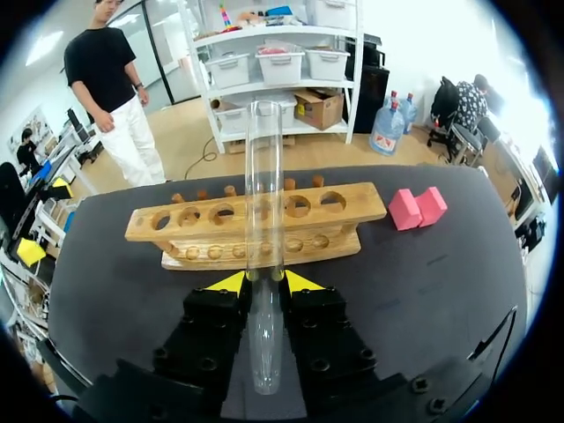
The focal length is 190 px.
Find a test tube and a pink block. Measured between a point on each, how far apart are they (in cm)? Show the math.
Test tube: at (263, 171), depth ≈ 9.9 cm
Pink block: at (404, 209), depth ≈ 19.4 cm
Gap in the image plane ≈ 17.6 cm
Depth gap = 19.4 − 9.9 = 9.5 cm
Total distance = √(gap in the image plane² + depth gap²) = √(17.6² + 9.5²) = 20.0 cm
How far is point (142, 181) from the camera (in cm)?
98.8
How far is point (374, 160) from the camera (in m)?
1.37
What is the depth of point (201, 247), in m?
0.20
